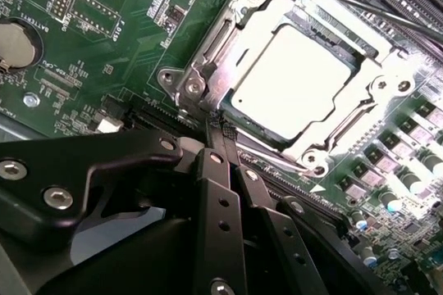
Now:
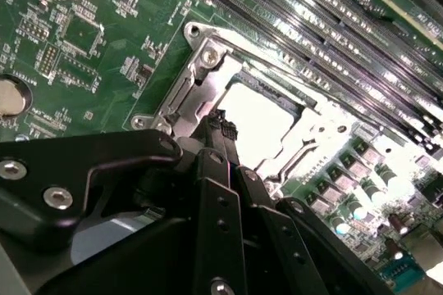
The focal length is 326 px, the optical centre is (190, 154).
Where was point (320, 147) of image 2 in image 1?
[377, 107]
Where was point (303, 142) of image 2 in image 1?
[358, 102]
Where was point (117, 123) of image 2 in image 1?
[141, 78]
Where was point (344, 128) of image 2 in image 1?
[407, 84]
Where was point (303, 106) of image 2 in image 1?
[362, 57]
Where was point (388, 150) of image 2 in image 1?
out of view
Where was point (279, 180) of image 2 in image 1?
[325, 148]
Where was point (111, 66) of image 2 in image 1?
[137, 8]
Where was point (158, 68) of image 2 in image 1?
[192, 9]
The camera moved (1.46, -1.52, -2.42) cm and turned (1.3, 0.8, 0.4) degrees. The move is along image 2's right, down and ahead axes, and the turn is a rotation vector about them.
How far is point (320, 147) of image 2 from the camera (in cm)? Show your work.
Same point in image 1: (377, 107)
Lens distortion: small
Corrected for the turn = (377, 107) rotated by (-1.3, -0.8, -0.4) degrees = (370, 114)
Parallax in x = 370 - 320 = 50 px
Pixels from centre = 370 - 190 = 180 px
Depth = (focal length * move right - pixels from centre * move ahead) / parallax = (326 * 1.46 - 180 * (-2.42)) / 50 = (475.96 - (-435.6)) / 50 = 911.56 / 50 = 18.2 cm
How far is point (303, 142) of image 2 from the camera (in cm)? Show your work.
Same point in image 1: (358, 102)
Lens distortion: small
Corrected for the turn = (358, 102) rotated by (-1.3, -0.8, -0.4) degrees = (351, 109)
Parallax in x = 351 - 303 = 48 px
Pixels from centre = 351 - 190 = 161 px
Depth = (focal length * move right - pixels from centre * move ahead) / parallax = (326 * 1.46 - 161 * (-2.42)) / 48 = (475.96 - (-389.62)) / 48 = 865.58 / 48 = 18.0 cm
